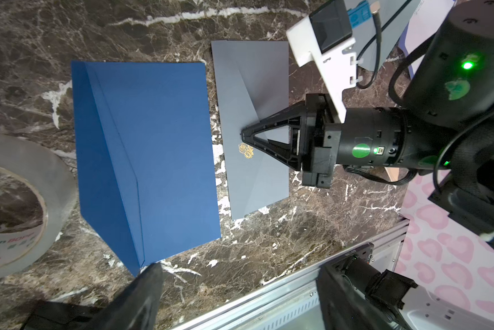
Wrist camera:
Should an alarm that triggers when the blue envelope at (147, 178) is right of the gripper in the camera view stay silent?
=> Yes.
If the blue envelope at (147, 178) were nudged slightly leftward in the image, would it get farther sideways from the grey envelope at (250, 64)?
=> Yes.
